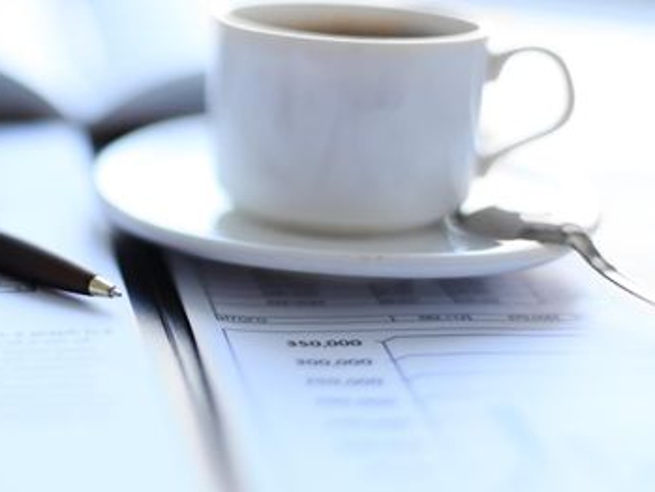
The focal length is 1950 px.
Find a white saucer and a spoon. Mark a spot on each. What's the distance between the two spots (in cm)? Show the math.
White saucer: pixel (211, 230), depth: about 56.0 cm
Spoon: pixel (547, 235), depth: about 55.3 cm
Difference across the image: about 9.5 cm
Depth difference = 56.0 - 55.3 = 0.7 cm
Total distance = sqrt(difference across the image^2 + depth difference^2) = sqrt(9.5^2 + 0.7^2) = 9.5 cm
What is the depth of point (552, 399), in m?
0.49
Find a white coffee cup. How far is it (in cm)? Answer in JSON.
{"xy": [351, 113], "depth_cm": 55.4}
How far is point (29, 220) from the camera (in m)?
0.60
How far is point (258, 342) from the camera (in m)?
0.51
